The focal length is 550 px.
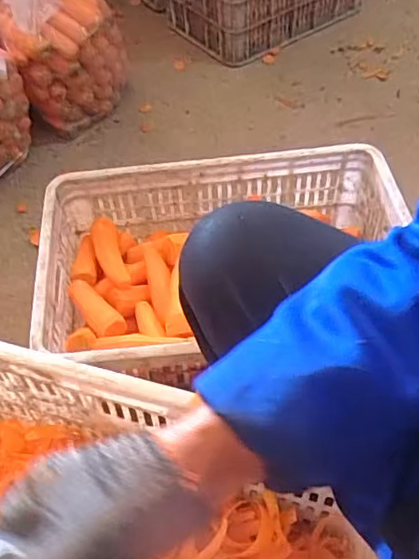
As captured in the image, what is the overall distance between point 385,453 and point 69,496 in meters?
0.184

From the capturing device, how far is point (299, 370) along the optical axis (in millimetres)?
310

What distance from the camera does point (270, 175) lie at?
2.957 feet

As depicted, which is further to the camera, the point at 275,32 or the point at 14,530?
the point at 275,32

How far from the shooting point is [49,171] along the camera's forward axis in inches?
54.14

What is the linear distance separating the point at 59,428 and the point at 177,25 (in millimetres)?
1470

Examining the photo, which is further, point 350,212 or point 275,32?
point 275,32

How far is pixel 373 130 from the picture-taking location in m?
1.361

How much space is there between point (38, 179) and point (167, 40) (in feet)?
2.170

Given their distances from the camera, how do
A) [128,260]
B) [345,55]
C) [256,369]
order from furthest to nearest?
[345,55] → [128,260] → [256,369]

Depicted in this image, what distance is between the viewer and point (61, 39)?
1245 mm

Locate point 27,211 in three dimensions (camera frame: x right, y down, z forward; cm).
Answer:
(-41.9, -15.6, 127.7)

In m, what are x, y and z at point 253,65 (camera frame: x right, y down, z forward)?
(0.127, -0.620, 1.651)

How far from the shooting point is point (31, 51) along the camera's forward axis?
1249 millimetres

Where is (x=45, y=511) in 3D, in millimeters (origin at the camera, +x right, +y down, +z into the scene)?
(-86, 122, 282)

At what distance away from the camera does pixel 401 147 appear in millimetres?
1333

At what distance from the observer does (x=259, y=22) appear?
1607mm

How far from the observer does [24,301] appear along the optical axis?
1.106m

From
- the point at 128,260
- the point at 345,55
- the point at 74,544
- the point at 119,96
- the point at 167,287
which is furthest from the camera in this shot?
the point at 345,55

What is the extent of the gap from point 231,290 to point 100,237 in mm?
489

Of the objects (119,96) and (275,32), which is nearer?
(119,96)

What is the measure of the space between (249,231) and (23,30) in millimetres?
1058

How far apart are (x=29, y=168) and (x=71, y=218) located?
20.16 inches
